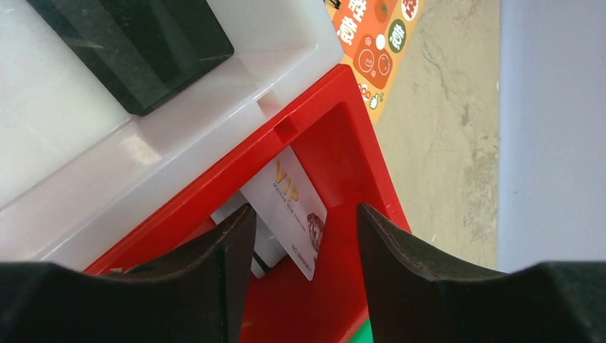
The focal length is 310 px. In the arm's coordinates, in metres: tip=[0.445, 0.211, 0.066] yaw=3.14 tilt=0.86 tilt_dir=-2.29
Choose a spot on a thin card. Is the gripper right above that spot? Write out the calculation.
Thin card: at (281, 193)
Where the gripper would land: (280, 195)
Gap right in the picture ≈ 0.001 m
Gap up in the picture ≈ 0.001 m
Picture right, in the arm's axes = (cos(yaw), sin(yaw)) = (cos(3.14), sin(3.14)) = (-1.000, 0.002)
Picture up, in the arm's axes = (-sin(yaw), cos(yaw)) = (-0.002, -1.000)
Move = gap right * picture right + gap up * picture up = 0.001 * (-1.000, 0.002) + 0.001 * (-0.002, -1.000) = (-0.001, -0.001) m
Target = tip + move = (0.445, 0.211) + (-0.001, -0.001) = (0.444, 0.210) m
Distance to move = sqrt((-0.001)^2 + (-0.001)^2) = 0.001 m
Lined up (within 0.02 m)? 0.001 < 0.02, so yes
